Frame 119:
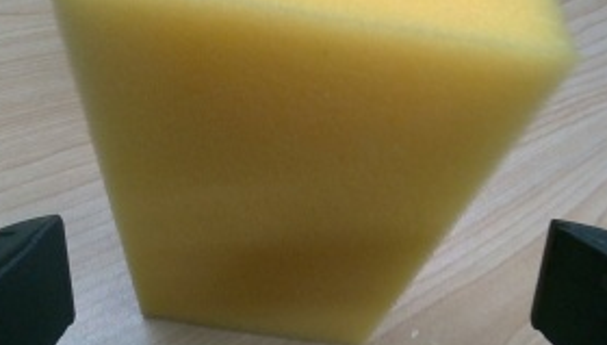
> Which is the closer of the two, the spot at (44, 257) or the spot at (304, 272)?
spot at (44, 257)
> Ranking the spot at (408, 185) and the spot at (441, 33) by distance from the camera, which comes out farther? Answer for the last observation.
spot at (408, 185)
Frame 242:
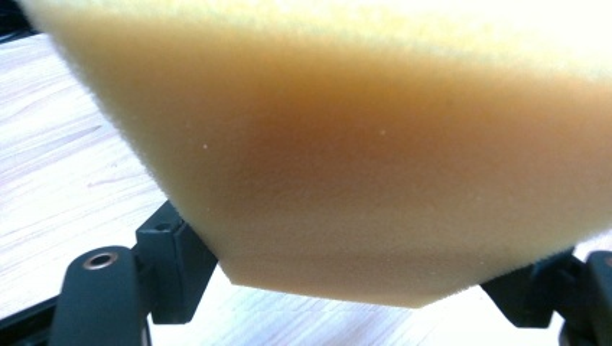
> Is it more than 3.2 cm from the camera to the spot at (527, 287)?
Yes.
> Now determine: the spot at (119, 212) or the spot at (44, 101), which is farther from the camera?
spot at (44, 101)
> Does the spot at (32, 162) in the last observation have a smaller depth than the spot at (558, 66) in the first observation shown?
No.
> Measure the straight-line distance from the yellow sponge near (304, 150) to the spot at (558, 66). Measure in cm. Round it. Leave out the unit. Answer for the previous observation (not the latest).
4
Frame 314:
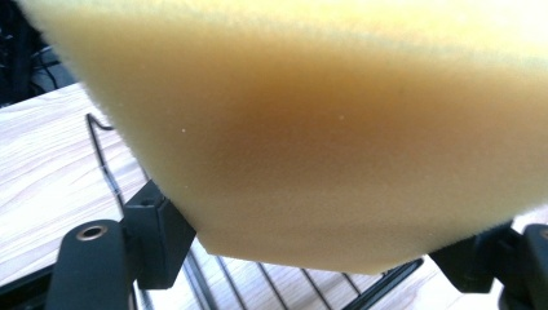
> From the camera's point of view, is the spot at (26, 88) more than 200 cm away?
No.
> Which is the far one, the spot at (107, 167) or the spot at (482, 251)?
spot at (107, 167)
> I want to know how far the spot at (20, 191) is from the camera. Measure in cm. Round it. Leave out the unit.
22
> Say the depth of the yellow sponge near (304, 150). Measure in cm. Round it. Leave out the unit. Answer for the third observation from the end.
8
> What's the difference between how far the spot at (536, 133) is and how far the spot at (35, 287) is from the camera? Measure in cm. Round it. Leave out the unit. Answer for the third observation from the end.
15
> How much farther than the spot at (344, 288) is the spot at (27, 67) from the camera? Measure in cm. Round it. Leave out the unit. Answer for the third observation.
119
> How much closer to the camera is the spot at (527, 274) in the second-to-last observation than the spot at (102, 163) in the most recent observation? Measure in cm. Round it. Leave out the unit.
17
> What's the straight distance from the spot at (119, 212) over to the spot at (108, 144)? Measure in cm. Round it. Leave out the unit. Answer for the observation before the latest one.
7
